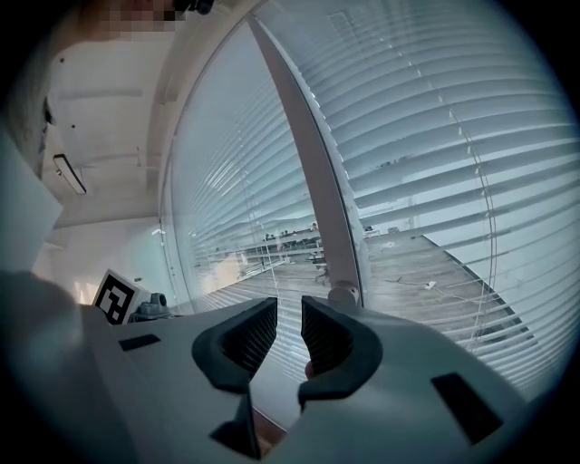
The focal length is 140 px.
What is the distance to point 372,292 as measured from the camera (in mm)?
146

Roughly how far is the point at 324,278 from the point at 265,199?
16.6cm

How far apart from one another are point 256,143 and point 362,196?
221 mm

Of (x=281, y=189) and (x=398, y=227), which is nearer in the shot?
(x=398, y=227)

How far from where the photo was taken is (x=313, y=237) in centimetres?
19.3

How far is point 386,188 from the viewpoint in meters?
0.13

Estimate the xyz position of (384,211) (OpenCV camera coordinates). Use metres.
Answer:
(0.106, -0.020, 0.133)

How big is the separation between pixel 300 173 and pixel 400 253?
165mm

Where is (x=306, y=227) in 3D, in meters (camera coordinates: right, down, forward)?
(0.026, -0.004, 0.197)

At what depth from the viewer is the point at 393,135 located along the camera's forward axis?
114 millimetres

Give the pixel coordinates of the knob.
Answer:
(343,294)

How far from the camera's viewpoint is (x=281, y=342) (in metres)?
0.26

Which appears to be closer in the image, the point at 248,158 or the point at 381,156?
the point at 381,156

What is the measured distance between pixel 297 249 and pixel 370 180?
13.9 centimetres

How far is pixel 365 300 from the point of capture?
5.92 inches

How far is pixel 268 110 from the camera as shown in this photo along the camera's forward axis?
0.21m

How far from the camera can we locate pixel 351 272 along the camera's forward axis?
15.1 cm
